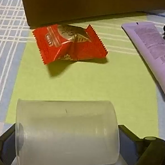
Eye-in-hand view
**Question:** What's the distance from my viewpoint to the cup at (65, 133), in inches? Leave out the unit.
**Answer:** 4.8

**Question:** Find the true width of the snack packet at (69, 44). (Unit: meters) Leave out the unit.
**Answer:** 0.037

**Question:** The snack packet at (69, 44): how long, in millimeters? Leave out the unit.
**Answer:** 66

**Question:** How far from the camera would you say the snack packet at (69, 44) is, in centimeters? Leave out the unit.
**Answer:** 19.7

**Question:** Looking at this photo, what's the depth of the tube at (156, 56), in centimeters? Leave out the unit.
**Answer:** 20.1

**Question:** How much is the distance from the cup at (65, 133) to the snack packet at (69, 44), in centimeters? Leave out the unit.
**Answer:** 10.1

